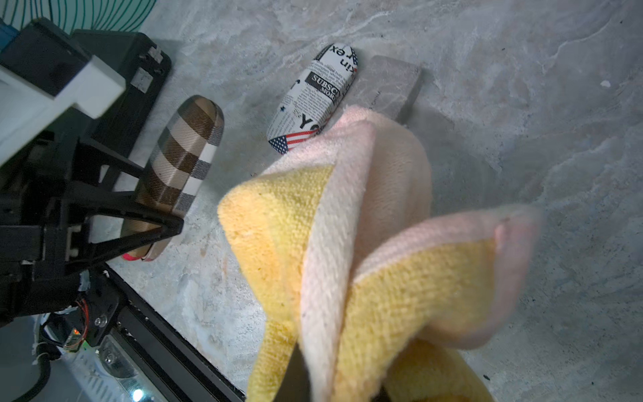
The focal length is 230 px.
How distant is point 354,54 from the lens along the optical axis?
0.307m

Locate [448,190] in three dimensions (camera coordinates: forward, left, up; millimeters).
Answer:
(254, -137, 9)

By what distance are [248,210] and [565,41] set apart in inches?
15.74

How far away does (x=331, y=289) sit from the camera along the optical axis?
0.199 feet

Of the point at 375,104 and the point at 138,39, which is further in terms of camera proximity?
the point at 138,39

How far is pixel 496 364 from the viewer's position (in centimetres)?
20.6

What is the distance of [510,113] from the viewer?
25.9cm

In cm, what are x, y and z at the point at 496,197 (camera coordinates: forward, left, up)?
(24.1, -18.0, 0.1)

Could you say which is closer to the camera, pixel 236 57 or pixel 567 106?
pixel 567 106

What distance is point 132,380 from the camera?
0.295 meters

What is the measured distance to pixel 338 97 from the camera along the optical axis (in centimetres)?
30.6

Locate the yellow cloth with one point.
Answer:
(365, 244)

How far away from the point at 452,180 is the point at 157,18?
0.676m

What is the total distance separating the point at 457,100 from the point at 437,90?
0.090ft

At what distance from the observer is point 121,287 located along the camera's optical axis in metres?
0.344

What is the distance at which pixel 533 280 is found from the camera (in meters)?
0.215

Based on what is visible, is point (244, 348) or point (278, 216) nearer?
point (278, 216)

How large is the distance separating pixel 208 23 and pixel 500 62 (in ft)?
1.675

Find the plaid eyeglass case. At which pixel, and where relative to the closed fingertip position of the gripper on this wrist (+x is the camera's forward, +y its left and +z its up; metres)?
(188,152), offset (0.105, 0.128, 0.089)
